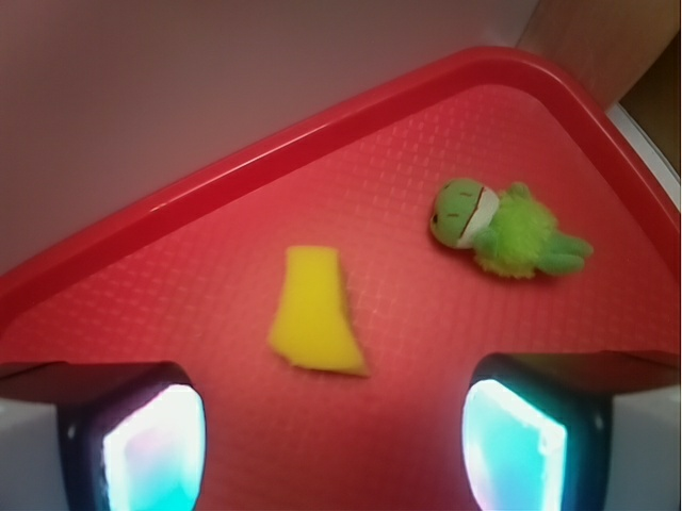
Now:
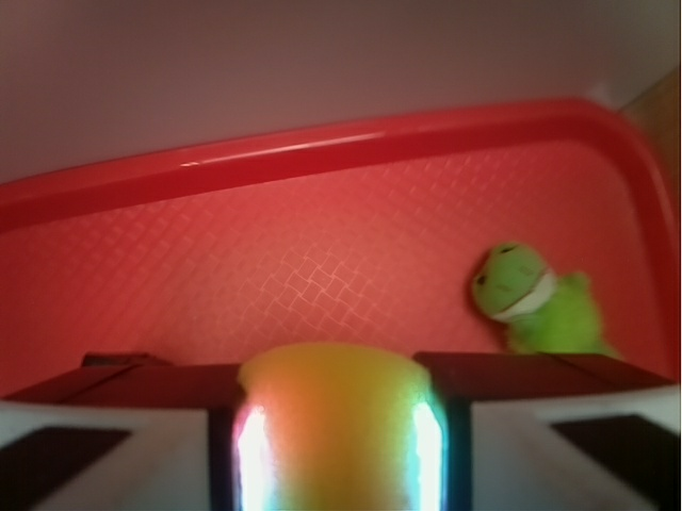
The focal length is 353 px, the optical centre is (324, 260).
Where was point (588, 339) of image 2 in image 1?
[546, 232]
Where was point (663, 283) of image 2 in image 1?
[611, 171]
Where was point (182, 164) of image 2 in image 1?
[153, 208]
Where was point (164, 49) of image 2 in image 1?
[108, 111]
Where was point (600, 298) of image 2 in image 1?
[556, 204]
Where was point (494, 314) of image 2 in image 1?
[457, 242]
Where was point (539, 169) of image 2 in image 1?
[459, 116]
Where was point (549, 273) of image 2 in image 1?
[487, 190]
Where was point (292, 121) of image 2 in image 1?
[233, 144]
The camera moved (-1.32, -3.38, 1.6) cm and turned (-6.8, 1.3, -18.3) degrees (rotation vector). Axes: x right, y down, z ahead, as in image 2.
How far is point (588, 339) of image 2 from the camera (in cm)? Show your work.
Match in image 1: (546, 232)
Lens distortion: too large to triangulate
Estimated depth ≈ 14.7 cm
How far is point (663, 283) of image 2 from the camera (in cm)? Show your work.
Match in image 1: (611, 171)
Lens distortion: too large to triangulate
Estimated depth ≈ 18.4 cm
